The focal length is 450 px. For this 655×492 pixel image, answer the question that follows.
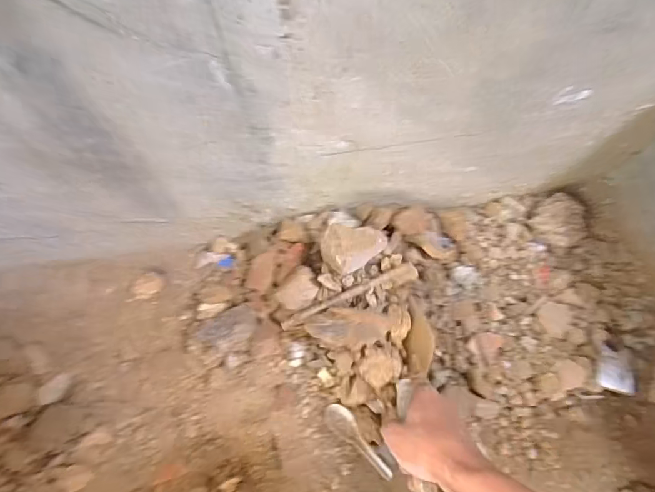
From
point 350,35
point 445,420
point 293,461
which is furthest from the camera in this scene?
point 293,461

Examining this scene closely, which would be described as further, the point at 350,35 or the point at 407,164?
the point at 407,164

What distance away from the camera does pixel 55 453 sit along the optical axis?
644mm

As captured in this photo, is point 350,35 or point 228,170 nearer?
point 350,35

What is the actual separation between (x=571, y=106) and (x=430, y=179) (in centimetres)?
18.7

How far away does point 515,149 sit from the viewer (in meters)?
0.583

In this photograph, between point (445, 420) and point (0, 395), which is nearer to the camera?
point (445, 420)

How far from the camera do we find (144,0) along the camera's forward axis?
340mm

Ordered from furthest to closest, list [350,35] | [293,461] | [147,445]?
[147,445] > [293,461] > [350,35]

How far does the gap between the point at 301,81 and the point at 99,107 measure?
0.618ft

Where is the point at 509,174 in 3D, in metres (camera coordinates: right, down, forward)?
(0.265, -0.103, 0.635)

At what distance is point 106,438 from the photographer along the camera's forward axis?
2.126ft

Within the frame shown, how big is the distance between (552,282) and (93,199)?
2.033 ft

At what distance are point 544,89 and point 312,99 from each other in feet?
0.861

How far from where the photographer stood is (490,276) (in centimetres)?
64.0

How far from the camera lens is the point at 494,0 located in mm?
369

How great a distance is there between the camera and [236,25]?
0.368 metres

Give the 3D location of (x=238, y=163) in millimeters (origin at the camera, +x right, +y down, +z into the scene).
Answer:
(-102, -95, 525)

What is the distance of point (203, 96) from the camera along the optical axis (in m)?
0.429

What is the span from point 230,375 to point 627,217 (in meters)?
0.638

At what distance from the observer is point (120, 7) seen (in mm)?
343

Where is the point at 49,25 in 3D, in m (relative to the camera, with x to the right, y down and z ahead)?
(-0.210, -0.167, 0.351)

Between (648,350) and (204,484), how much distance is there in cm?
63.2
